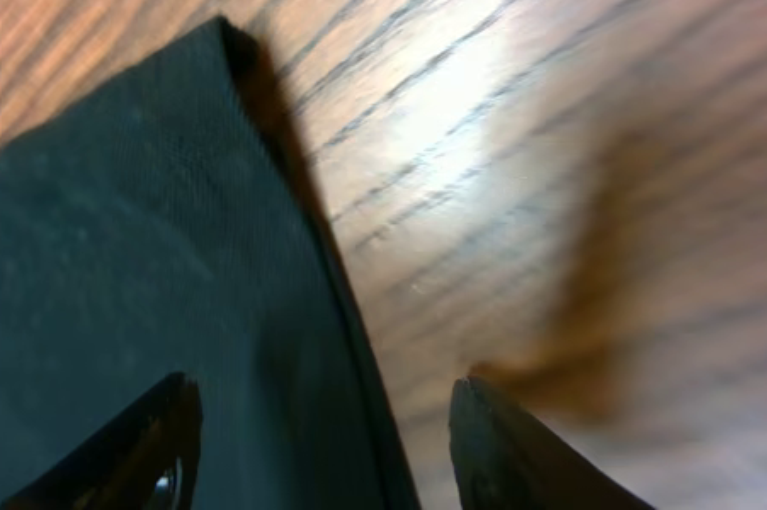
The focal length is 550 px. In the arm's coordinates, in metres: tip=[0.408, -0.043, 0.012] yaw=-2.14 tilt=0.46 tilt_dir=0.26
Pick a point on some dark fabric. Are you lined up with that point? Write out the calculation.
Dark fabric: at (102, 264)
Spot straight below the gripper: (354, 362)
Offset right in the image: about -0.063 m
Offset up in the image: about 0.015 m
Image right, in the arm's axes = (cos(yaw), sin(yaw)) = (cos(-2.14), sin(-2.14)) = (-0.539, -0.842)
Image up, in the arm's axes = (-sin(yaw), cos(yaw)) = (0.842, -0.539)
Move = offset right * image right + offset up * image up = -0.063 * (-0.539, -0.842) + 0.015 * (0.842, -0.539) = (0.047, 0.045) m
New position = tip + move = (0.408, -0.043) + (0.047, 0.045) = (0.455, 0.002) m
Distance to move = sqrt(0.047^2 + 0.045^2) = 0.065 m
Lined up (within 0.02 m)? 0.065 >= 0.02, so no
